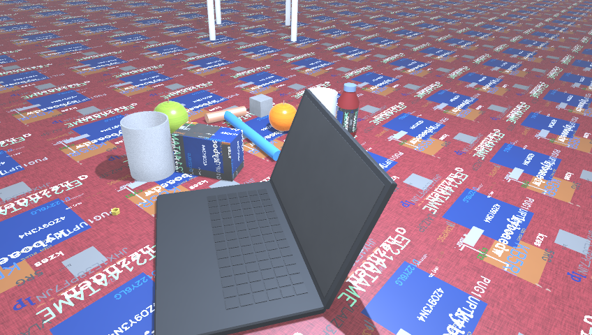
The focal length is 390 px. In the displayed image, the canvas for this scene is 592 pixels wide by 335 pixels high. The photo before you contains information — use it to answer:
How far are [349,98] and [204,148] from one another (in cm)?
37.0

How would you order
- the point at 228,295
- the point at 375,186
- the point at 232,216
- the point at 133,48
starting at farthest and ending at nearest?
the point at 133,48, the point at 232,216, the point at 228,295, the point at 375,186

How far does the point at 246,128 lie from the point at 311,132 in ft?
1.137

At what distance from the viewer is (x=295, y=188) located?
66.5cm

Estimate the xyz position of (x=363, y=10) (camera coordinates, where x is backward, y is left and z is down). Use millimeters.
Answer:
(-2719, -465, -1081)

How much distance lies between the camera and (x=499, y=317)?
0.530m

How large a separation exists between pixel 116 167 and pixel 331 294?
557mm

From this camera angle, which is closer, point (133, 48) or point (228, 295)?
point (228, 295)

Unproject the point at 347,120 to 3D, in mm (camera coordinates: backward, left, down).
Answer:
(-961, -125, -115)

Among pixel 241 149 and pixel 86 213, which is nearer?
pixel 86 213

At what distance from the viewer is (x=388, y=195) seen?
0.450m

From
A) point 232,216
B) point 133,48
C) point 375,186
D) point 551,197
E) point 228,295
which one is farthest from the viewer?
point 133,48

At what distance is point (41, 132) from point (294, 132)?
66.3 centimetres

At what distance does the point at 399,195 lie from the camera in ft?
2.536

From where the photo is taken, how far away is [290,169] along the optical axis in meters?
0.701

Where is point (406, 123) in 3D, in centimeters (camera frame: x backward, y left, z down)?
(-107.5, -30.2, -11.9)

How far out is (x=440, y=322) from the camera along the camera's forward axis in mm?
519

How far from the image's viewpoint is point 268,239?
2.070 feet

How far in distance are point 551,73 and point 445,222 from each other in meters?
1.206

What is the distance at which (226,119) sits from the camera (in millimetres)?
1032

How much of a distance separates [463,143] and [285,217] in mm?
551

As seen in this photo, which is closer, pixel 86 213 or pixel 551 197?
pixel 86 213

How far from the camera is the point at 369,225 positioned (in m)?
0.465
